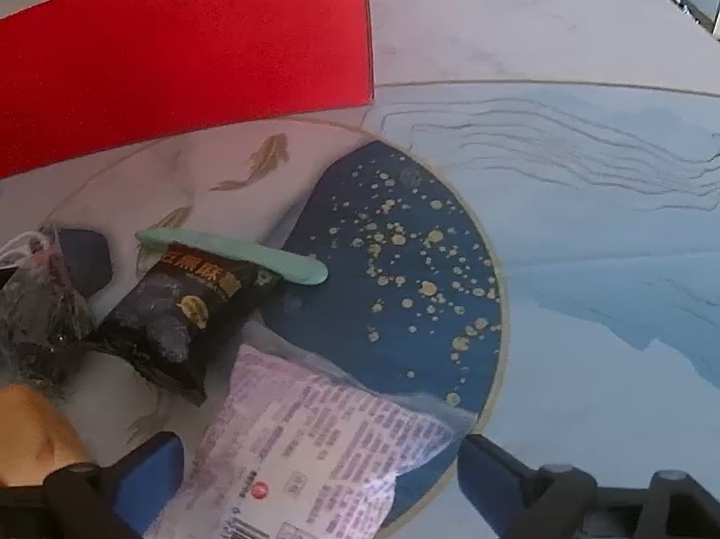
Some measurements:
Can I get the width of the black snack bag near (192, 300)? 1.6 inches.
